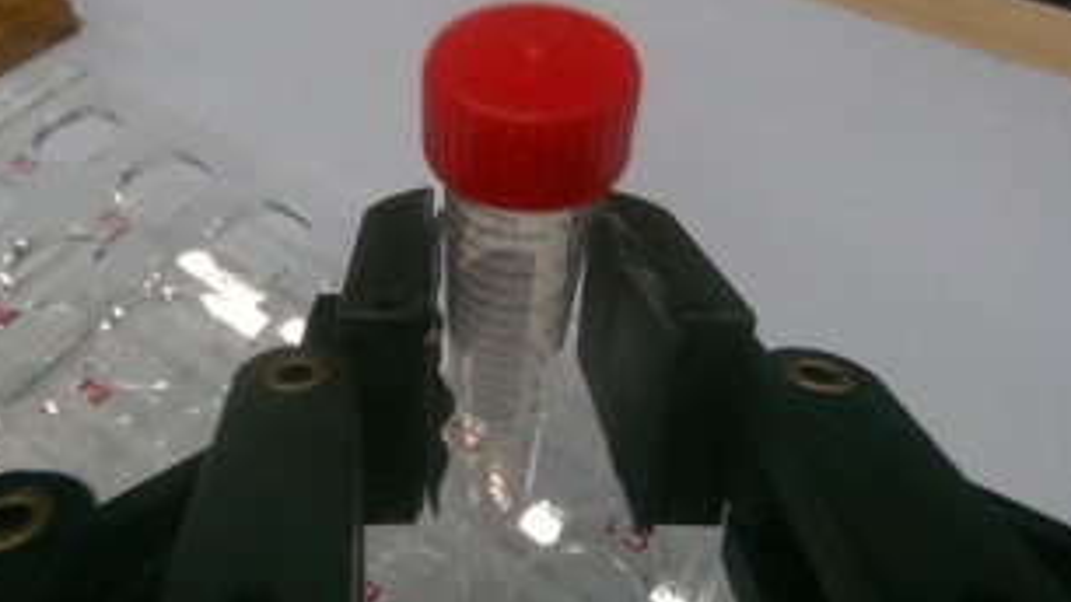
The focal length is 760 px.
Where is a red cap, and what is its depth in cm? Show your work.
Position in the image: (533, 68)
Opposite edges: (532, 5), (532, 208)
Span in pixels = 208 - 5 = 203 px
Real span ≈ 1.8 cm
Depth = focal length * real span / span in pixels = 760 * 1.8 / 203 = 6.7 cm
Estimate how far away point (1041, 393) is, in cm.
19.0
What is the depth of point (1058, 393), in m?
0.190
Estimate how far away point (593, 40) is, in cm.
6.5
